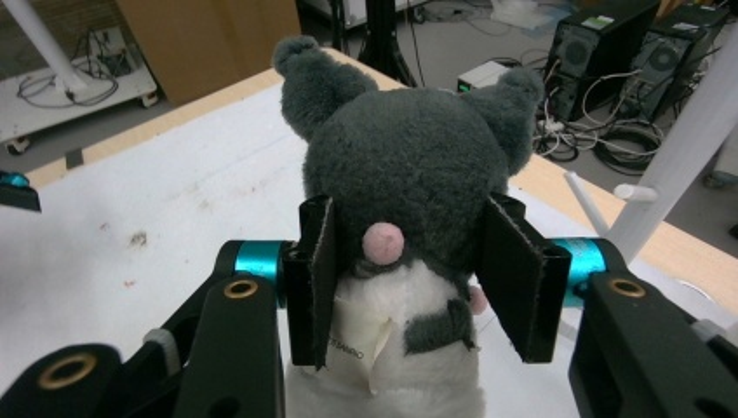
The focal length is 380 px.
(1) I need to know if the plush toy near <409, 175> is closer than 16 cm to the camera. True or false?
Solution: true
(2) which is deeper the point at <75, 331> or the point at <731, 164>
Solution: the point at <731, 164>
(3) Check which of the point at <335, 310> and the point at <670, 263> is farther from the camera.
Solution: the point at <670, 263>
(4) Which sits closer to the camera, the point at <291, 272> or the point at <300, 74>, in this frame?
Solution: the point at <291, 272>
(5) What's the straight distance from the plush toy near <409, 175> over to the point at <291, 272>? Answer in centimeters. Roughly is fine.
Solution: approx. 3 cm
(6) Give me the range from the camera to the point at <463, 235>. Answer in centimeters. Roughly is fine.
Solution: approx. 8 cm
